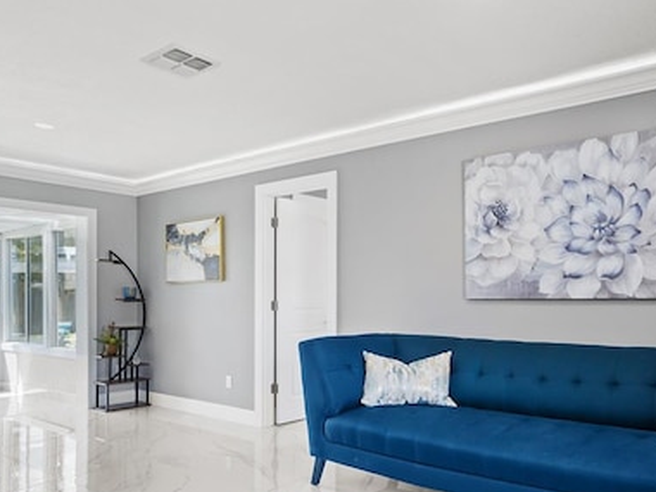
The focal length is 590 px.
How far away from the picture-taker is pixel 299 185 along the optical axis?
5.10 m

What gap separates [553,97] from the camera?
3.55 m

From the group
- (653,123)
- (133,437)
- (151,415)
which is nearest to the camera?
(653,123)

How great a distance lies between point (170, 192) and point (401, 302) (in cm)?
323

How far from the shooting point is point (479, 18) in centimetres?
277

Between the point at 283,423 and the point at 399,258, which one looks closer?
the point at 399,258

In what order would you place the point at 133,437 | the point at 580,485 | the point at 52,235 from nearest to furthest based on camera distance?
the point at 580,485, the point at 133,437, the point at 52,235

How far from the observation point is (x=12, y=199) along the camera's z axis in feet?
19.7

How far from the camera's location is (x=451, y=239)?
401 cm

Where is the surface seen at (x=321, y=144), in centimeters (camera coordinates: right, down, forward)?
(-3, -81, 489)

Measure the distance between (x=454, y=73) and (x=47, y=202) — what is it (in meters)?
4.48

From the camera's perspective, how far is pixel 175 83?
374cm

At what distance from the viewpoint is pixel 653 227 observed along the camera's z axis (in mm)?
3092

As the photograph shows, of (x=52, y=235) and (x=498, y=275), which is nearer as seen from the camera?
(x=498, y=275)

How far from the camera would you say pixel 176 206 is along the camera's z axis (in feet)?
20.9

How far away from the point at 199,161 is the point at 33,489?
124 inches

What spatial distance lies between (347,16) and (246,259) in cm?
309

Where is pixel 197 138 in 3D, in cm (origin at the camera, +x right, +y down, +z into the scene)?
(-103, -85, 498)

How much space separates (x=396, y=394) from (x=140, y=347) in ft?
13.0

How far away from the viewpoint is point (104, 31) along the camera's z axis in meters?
3.07

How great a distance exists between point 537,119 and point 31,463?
4151 millimetres

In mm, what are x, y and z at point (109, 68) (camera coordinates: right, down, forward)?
(-1197, -977, 3532)
